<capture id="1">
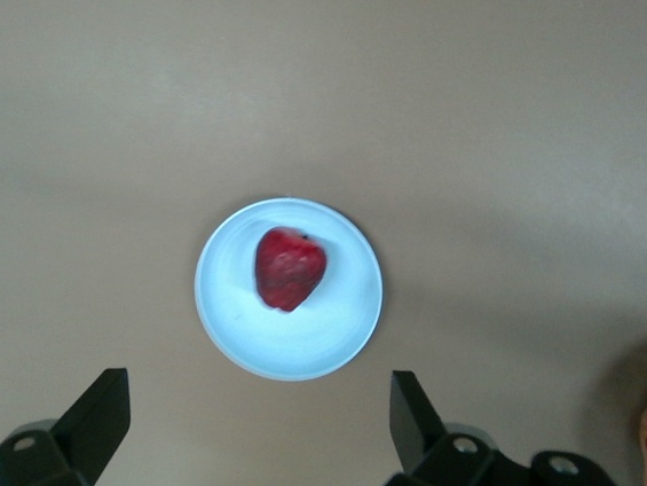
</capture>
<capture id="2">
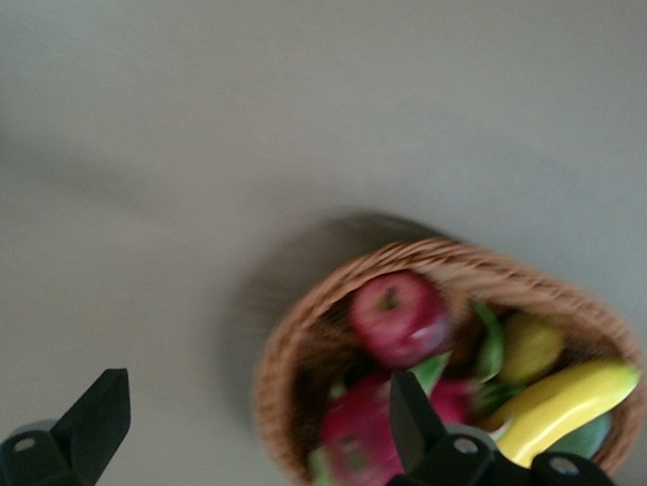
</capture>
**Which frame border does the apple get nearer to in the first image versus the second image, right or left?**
Left

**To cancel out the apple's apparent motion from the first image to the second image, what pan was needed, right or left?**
Right

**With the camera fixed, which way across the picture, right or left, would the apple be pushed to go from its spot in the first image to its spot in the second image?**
Right

